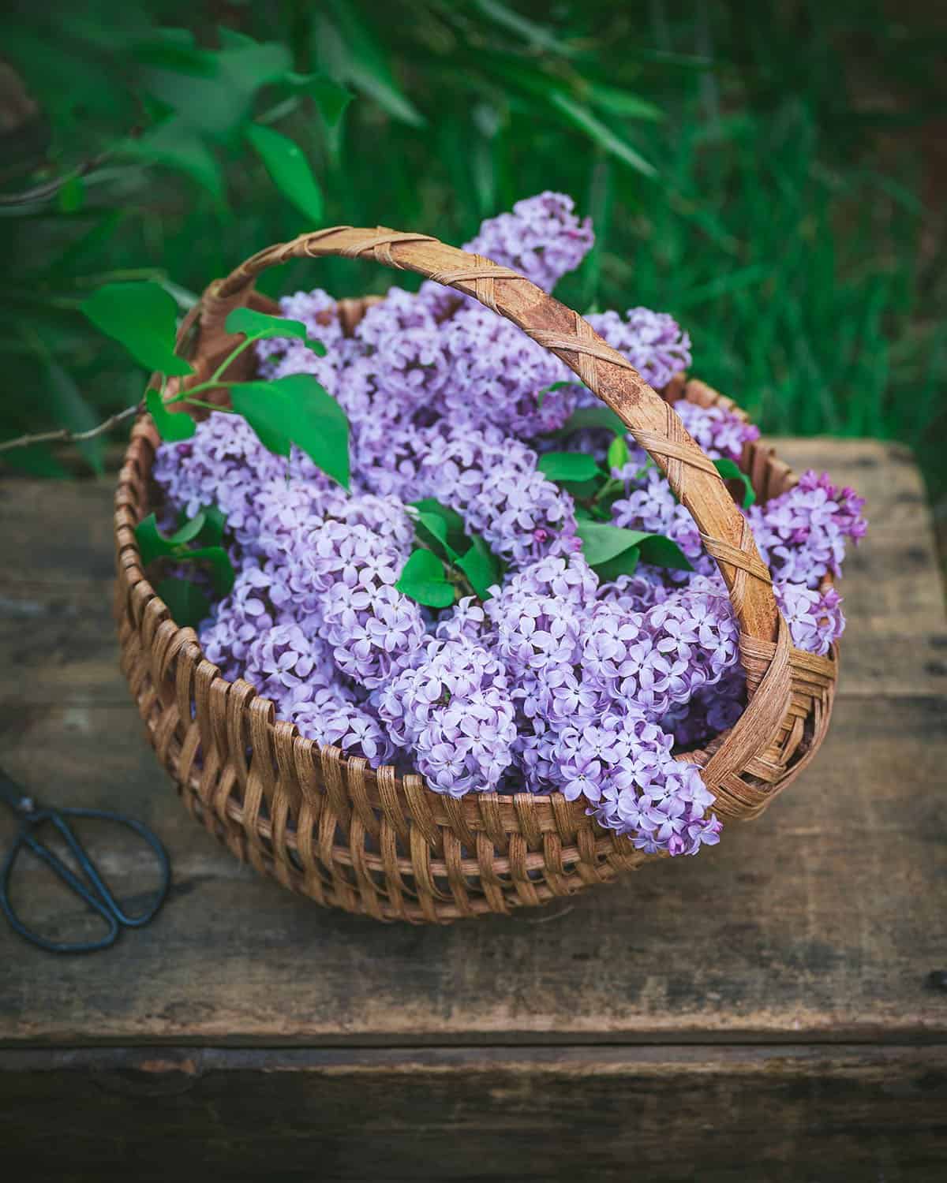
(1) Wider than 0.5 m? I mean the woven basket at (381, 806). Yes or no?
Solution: No
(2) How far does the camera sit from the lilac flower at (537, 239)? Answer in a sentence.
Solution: The depth is 0.975 m.
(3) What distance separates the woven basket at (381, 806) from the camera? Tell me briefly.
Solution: Estimated at 0.803 m.
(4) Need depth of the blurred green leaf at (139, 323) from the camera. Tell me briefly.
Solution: 0.838 m, roughly.
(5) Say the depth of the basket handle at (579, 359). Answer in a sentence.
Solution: Its depth is about 0.803 m.
